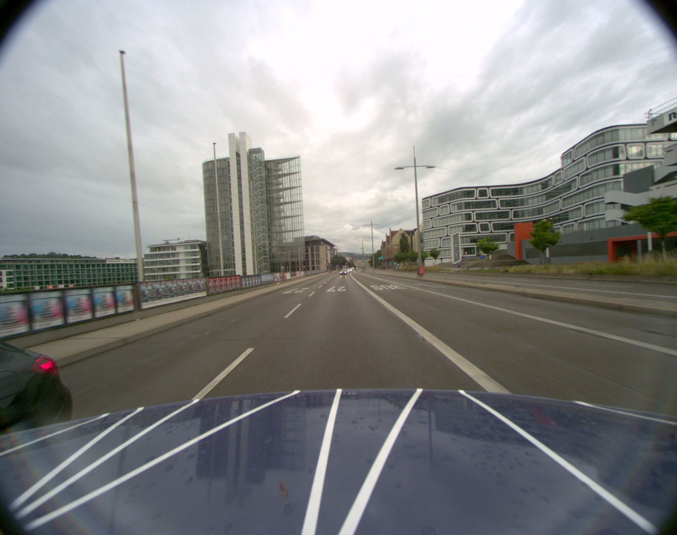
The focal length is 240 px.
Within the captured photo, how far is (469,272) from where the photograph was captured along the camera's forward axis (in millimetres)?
35894

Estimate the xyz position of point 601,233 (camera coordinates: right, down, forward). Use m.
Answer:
(41.03, -5.66, 37.30)

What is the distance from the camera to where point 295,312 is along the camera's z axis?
9337mm

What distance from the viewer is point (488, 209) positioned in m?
73.4

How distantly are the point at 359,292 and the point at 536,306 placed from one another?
864cm

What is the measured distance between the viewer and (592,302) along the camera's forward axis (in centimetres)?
774

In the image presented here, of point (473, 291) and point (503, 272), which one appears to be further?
point (503, 272)

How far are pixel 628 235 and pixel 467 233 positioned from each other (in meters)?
43.7

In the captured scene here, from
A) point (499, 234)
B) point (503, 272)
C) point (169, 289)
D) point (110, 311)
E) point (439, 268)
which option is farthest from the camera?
point (499, 234)

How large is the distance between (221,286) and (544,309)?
14028 millimetres

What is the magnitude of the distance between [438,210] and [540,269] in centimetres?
6034

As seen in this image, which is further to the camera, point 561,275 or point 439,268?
point 439,268

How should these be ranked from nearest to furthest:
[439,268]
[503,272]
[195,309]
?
[195,309] < [503,272] < [439,268]

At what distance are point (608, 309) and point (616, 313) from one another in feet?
1.81

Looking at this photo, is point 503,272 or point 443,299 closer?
point 443,299

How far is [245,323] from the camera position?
757cm

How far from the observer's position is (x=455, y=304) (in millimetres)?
9356

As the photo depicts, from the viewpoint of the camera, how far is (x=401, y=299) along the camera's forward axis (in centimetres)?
1125

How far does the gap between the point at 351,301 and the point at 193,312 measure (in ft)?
21.6

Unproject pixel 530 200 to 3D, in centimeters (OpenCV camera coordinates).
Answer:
(5791, -2109, 7210)

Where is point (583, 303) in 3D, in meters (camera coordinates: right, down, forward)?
(8.24, 1.12, 8.04)

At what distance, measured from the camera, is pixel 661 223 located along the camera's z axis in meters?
16.4

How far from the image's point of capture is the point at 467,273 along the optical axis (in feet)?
117
